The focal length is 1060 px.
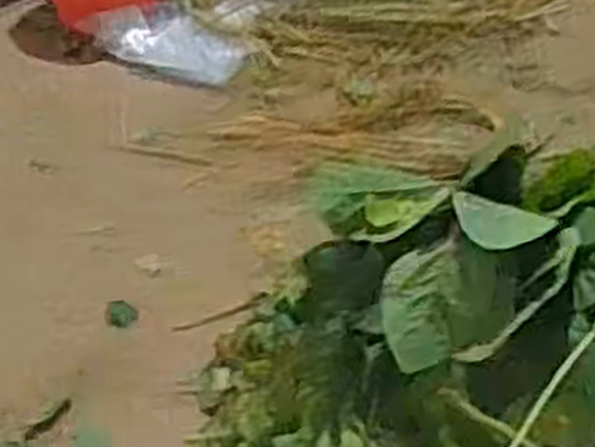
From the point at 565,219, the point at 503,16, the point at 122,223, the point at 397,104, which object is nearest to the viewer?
the point at 565,219

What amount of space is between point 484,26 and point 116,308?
2.602 feet

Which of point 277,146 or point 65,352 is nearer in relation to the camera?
point 65,352

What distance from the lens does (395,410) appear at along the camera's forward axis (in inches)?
29.88

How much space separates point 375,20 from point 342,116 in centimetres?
26.7

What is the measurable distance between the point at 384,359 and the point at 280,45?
3.024 ft

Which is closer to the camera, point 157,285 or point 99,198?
point 157,285

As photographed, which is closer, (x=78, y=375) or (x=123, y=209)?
(x=78, y=375)

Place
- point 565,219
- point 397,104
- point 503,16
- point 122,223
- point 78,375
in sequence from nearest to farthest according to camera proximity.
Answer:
point 565,219, point 78,375, point 122,223, point 397,104, point 503,16

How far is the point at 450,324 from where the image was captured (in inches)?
28.64

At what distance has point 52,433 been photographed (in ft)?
3.42

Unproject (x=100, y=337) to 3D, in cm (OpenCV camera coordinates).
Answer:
(-21.2, 12.4, 113.8)

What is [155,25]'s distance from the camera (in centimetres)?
164.0

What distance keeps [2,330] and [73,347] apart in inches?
3.48

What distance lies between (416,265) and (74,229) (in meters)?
0.64

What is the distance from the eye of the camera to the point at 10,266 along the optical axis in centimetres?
123.5

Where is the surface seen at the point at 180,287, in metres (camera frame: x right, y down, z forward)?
(-0.132, 0.072, 1.192)

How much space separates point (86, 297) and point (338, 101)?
48.6cm

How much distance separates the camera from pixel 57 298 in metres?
1.19

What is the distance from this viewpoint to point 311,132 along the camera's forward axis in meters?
1.41

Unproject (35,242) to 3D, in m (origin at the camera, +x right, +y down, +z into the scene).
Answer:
(-0.317, 0.023, 1.269)

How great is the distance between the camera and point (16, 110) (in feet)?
4.97

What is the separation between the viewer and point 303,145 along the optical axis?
1386mm
